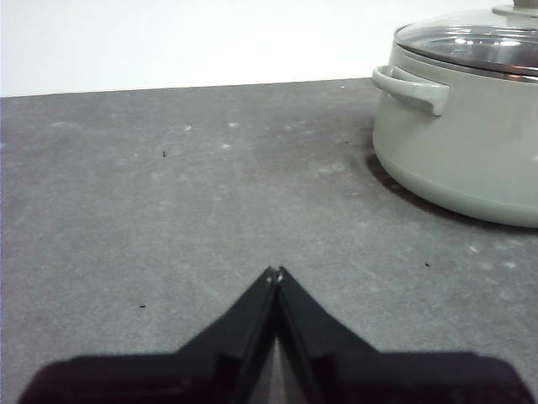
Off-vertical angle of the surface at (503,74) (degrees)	28
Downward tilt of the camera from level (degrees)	33
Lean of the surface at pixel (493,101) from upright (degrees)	3
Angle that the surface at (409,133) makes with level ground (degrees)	86
